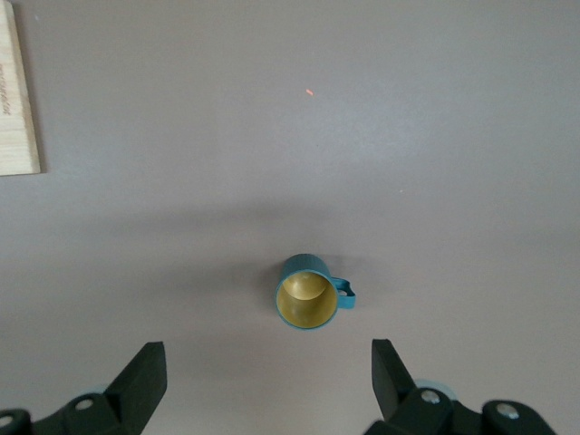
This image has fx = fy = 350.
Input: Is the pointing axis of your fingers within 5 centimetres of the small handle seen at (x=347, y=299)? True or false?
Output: False
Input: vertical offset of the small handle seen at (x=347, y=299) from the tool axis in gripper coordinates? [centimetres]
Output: Down 7.9 centimetres
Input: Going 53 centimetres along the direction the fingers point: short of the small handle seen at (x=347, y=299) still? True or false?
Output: False
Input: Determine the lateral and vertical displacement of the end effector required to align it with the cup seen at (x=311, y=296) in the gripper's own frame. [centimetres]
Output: Right 4.3 centimetres / down 10.2 centimetres
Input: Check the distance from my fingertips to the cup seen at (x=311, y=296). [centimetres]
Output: 38.1 centimetres
